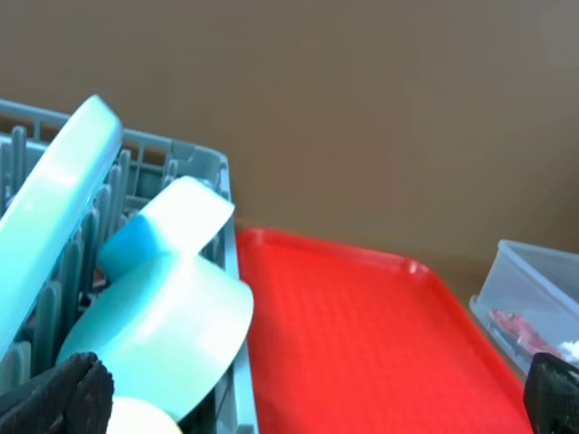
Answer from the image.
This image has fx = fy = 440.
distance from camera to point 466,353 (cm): 48
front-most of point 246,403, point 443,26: point 246,403
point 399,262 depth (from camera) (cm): 62
